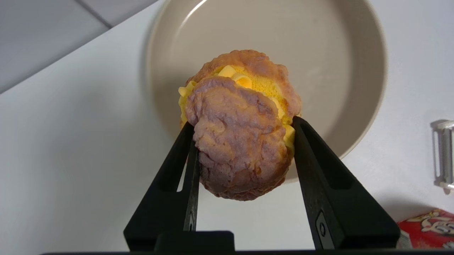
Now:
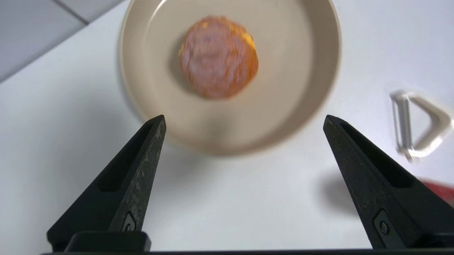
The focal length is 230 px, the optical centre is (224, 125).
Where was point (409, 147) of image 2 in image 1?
[449, 180]
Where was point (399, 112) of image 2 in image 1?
[440, 143]
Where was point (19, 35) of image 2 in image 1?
[39, 38]
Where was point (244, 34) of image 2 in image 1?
moved
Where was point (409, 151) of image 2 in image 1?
[449, 184]
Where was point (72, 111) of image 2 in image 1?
[90, 119]
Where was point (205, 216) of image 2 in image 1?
hidden
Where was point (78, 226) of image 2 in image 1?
on the gripper
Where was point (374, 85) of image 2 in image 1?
[415, 113]
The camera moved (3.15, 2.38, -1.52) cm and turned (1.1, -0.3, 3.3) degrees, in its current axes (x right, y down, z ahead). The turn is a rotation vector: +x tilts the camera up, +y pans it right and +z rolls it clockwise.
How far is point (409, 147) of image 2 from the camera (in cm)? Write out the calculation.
Same point in image 1: (449, 180)
Lens distortion: small
Without the rotation = (449, 180) rotated by (-1.1, 0.3, -3.3) degrees = (455, 172)
Shift in x = 455 - 409 = 46 px
Pixels from centre = 455 - 224 = 231 px
Depth = (focal length · move right - pixels from centre · move ahead) / shift = (230 · 3.15 - 231 · (-1.52)) / 46 = (724.5 - (-351.12)) / 46 = 1075.62 / 46 = 23.4 cm
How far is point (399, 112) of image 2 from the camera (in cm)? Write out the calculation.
Same point in image 1: (440, 143)
Lens distortion: small
Without the rotation = (440, 143) rotated by (-1.1, 0.3, -3.3) degrees = (443, 135)
Shift in x = 443 - 399 = 44 px
Pixels from centre = 443 - 224 = 219 px
Depth = (focal length · move right - pixels from centre · move ahead) / shift = (230 · 3.15 - 219 · (-1.52)) / 44 = (724.5 - (-332.88)) / 44 = 1057.38 / 44 = 24.0 cm
